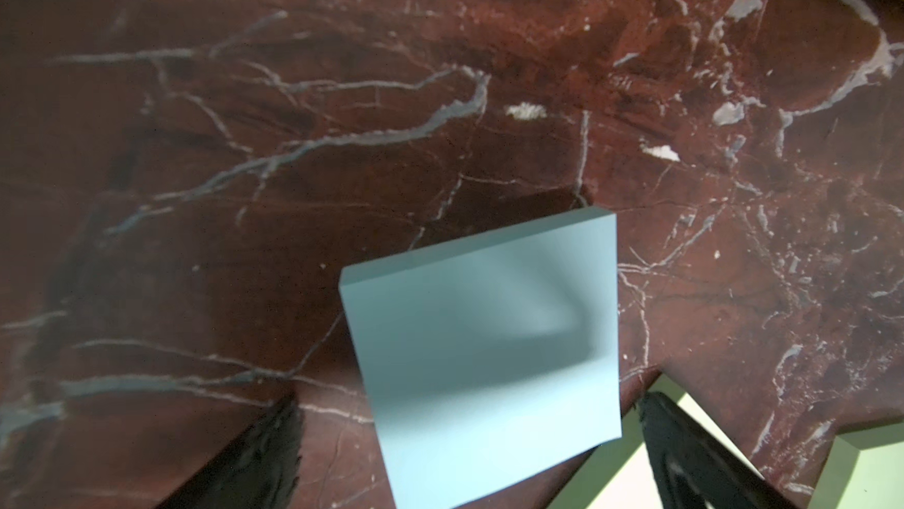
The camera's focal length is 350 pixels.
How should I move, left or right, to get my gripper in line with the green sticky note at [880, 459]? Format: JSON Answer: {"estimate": "right"}
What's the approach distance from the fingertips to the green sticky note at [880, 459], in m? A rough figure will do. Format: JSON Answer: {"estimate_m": 0.05}
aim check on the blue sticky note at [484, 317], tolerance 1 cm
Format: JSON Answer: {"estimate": false}
